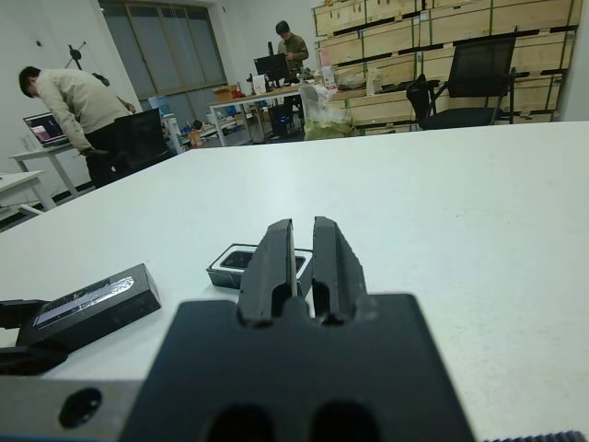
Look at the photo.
[request] Let me check the distance from point <253, 29> to the office chair seen at <466, 87>. I need it in m.
[reply] 3.46 meters.
[request] how far between point <207, 64> and point <542, 410>
I need it in m.
[reply] 5.61 meters.
[request] Please tell me whether point <145, 83> or the office chair seen at <466, 87> is farther from the camera.
[reply] Point <145, 83>.
[request] Tell me if point <542, 410> is beyond 0.09 meters from the camera.
[reply] Yes.
